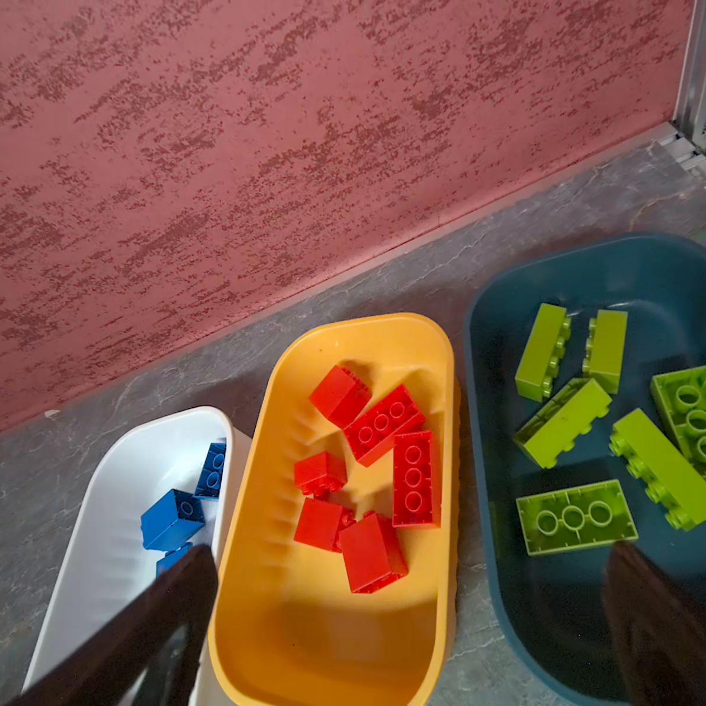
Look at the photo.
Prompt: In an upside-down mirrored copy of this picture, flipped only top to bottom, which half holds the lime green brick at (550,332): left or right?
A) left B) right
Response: B

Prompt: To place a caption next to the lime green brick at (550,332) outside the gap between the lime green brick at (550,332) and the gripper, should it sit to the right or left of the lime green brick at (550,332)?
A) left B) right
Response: B

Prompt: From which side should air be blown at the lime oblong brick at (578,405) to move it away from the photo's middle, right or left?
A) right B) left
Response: B

